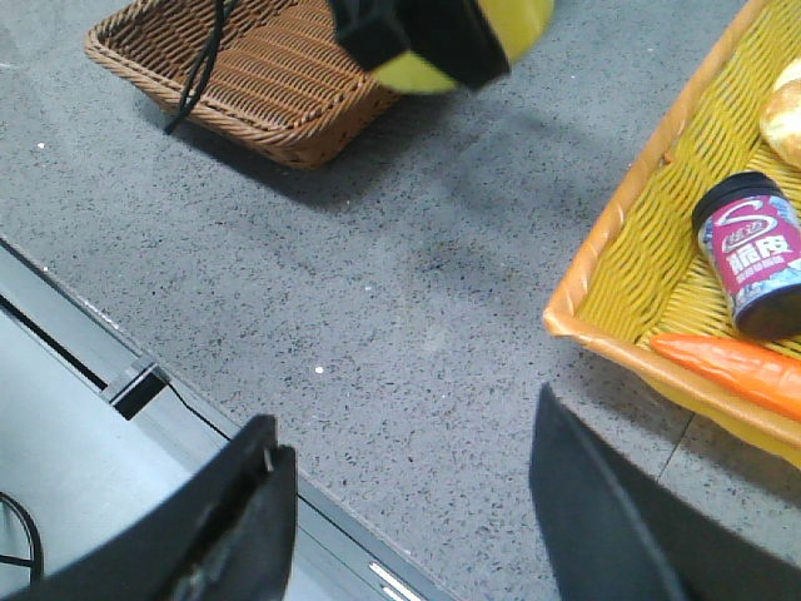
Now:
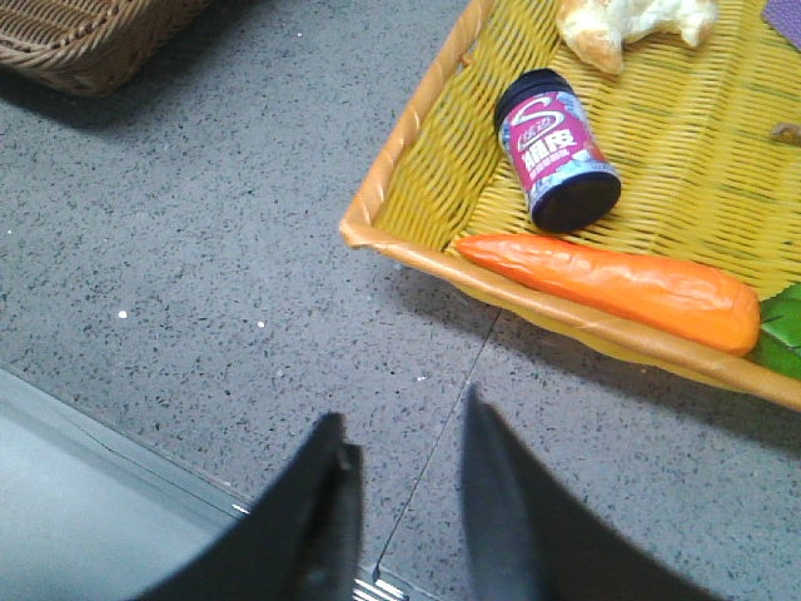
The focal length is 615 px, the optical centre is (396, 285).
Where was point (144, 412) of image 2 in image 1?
[334, 467]
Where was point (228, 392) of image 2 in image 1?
[411, 459]
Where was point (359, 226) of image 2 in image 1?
[564, 315]
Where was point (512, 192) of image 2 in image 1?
[708, 291]
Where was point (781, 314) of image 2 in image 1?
out of view
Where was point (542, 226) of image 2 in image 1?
[745, 331]
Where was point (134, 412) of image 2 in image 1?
[325, 465]
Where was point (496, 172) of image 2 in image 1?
[690, 268]
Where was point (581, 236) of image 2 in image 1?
[786, 345]
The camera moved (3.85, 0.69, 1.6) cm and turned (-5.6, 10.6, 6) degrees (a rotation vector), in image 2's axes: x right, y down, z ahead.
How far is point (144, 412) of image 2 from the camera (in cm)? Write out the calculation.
Match in image 1: (334, 467)
Lens distortion: small
With the camera's turn undone = (334, 467) rotated by (5.6, -10.6, -6) degrees = (235, 420)
Shift in x = 235 − 144 = 91 px
Pixels from centre = 235 − 396 = -161 px
Depth = (focal length × move right − pixels from centre × move ahead) / shift = (615 × 3.85 − (-161) × 1.6) / 91 = (2367.75 − (-257.6)) / 91 = 2625.35 / 91 = 28.8 cm
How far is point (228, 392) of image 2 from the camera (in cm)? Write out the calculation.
Match in image 1: (411, 459)
Lens distortion: small
With the camera's turn undone = (411, 459) rotated by (5.6, -10.6, -6) degrees = (312, 400)
Shift in x = 312 − 228 = 84 px
Pixels from centre = 312 − 396 = -84 px
Depth = (focal length × move right − pixels from centre × move ahead) / shift = (615 × 3.85 − (-84) × 1.6) / 84 = (2367.75 − (-134.4)) / 84 = 2502.15 / 84 = 29.8 cm
